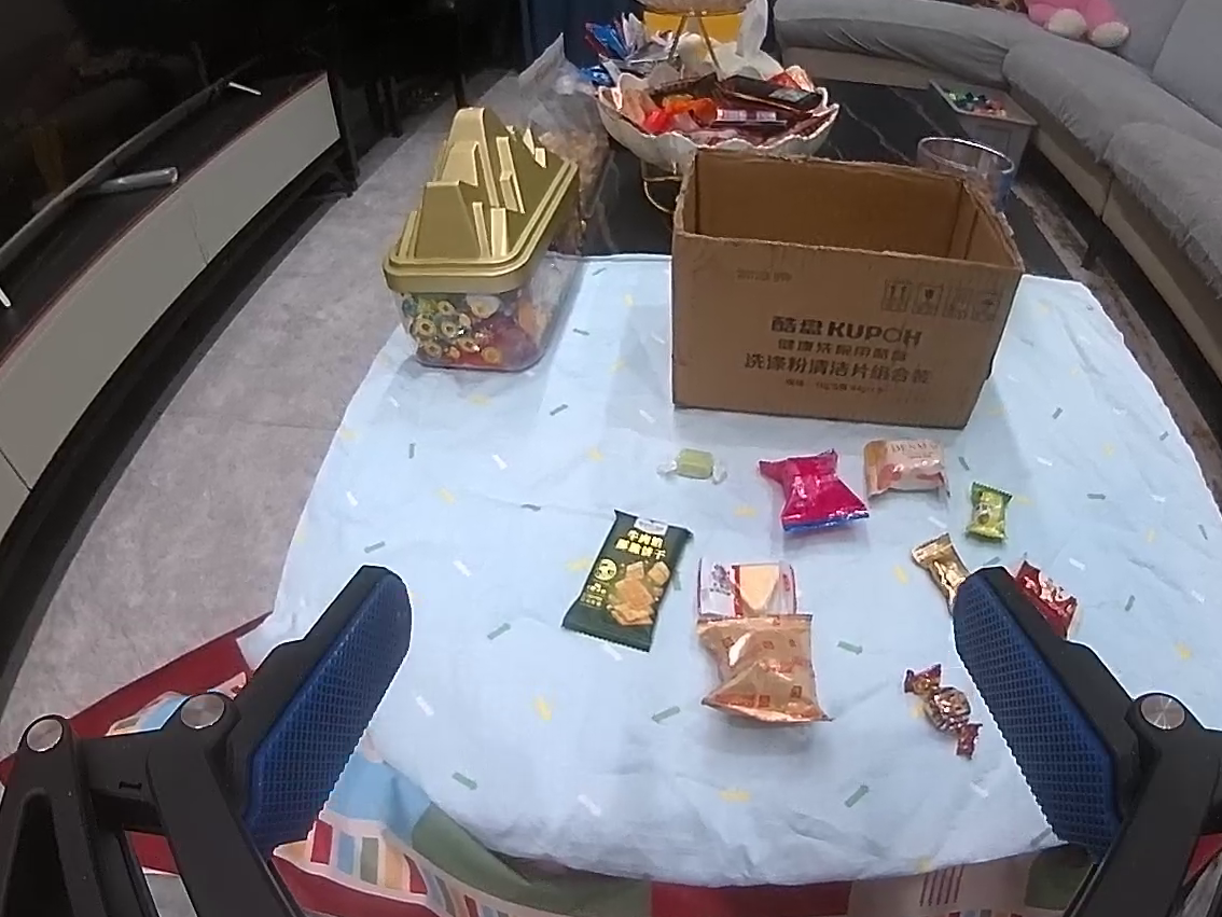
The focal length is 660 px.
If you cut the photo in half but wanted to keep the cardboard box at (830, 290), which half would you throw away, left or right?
left
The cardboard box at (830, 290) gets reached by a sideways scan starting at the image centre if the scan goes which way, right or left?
right
